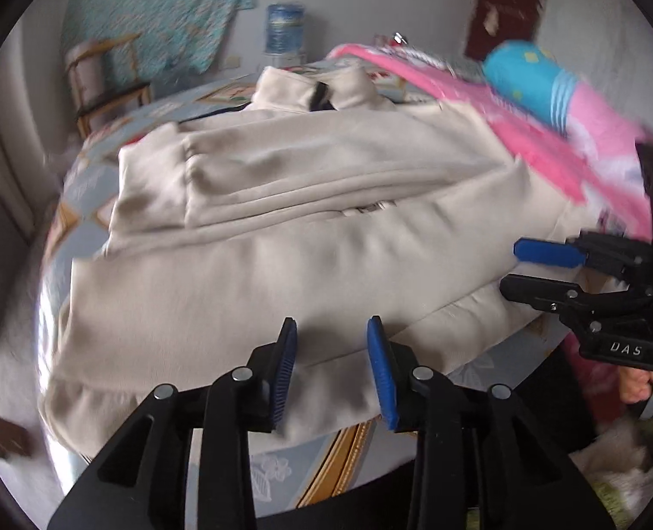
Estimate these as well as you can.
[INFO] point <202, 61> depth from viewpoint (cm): 123
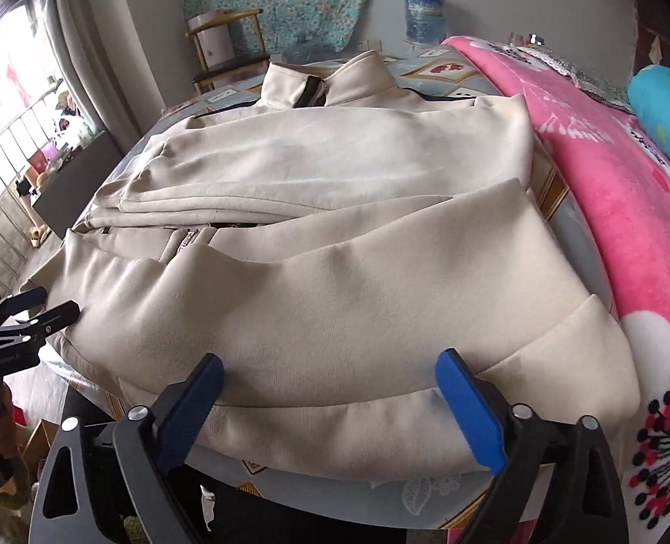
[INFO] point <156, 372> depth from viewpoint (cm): 11
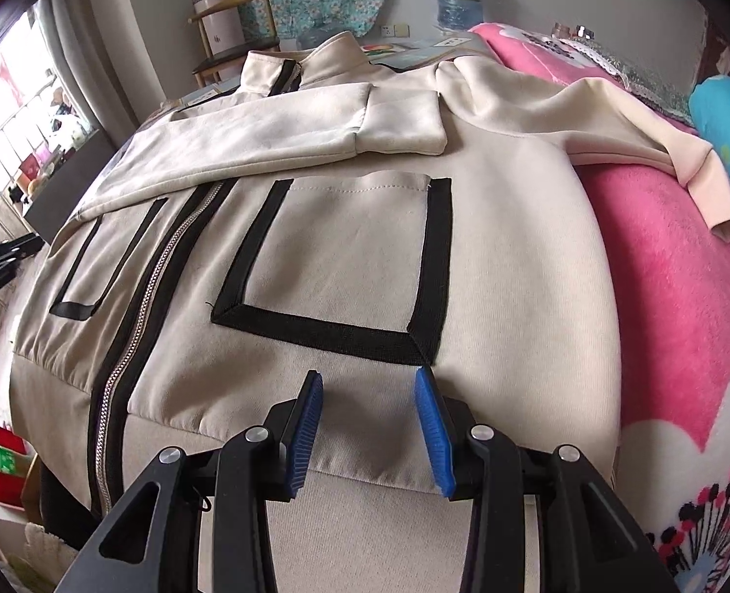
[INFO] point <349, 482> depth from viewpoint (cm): 10
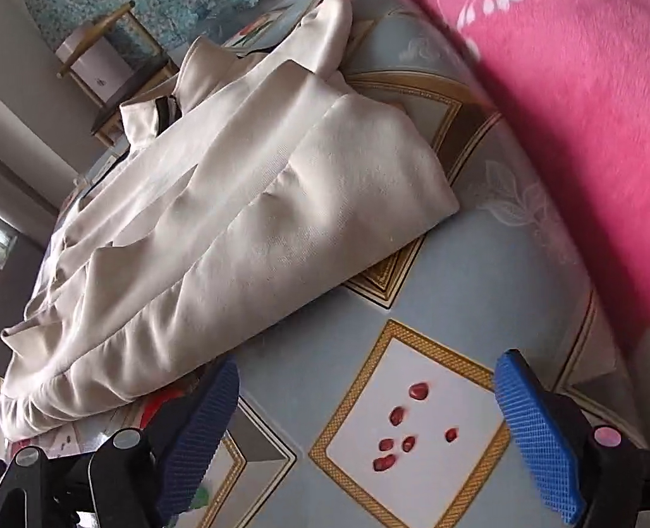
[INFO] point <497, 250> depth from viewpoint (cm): 14
